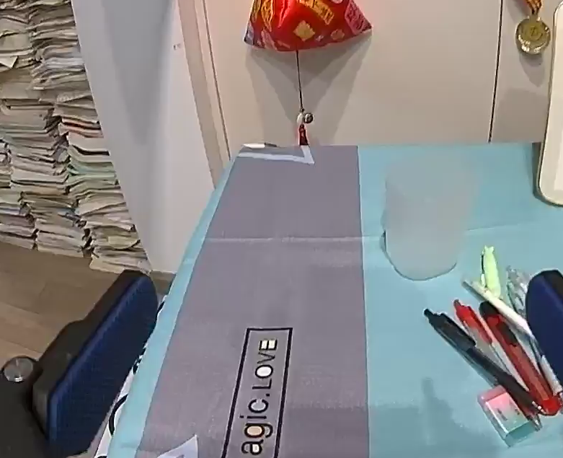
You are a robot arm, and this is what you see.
- Does the surface at (337, 19) appear closer to the camera than the cloth at pixel (287, 254) in this picture?
A. No
B. Yes
- A
- Next: the surface at (327, 307) or the surface at (300, 34), which is closer to the camera?
A. the surface at (300, 34)
B. the surface at (327, 307)
- B
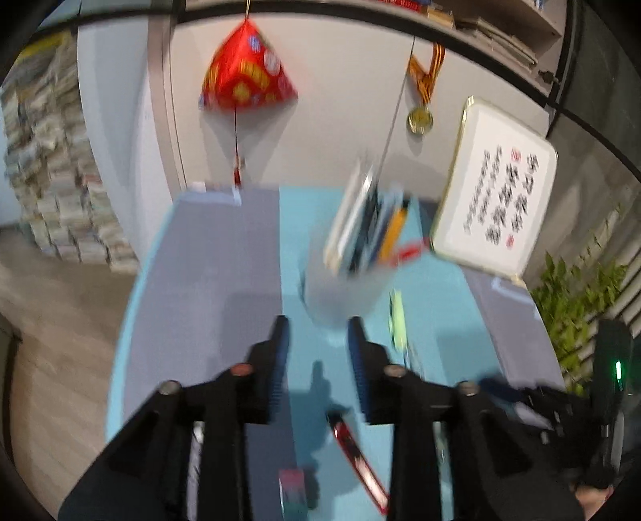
- Does the green pen at pixel (397, 316) appear closer to the camera than the frosted pen cup at pixel (341, 289) in this picture?
A. No
B. Yes
- A
- Next: the surface at (435, 346) or the red utility knife at pixel (356, 457), which is closer to the camera?
A. the red utility knife at pixel (356, 457)
B. the surface at (435, 346)
- A
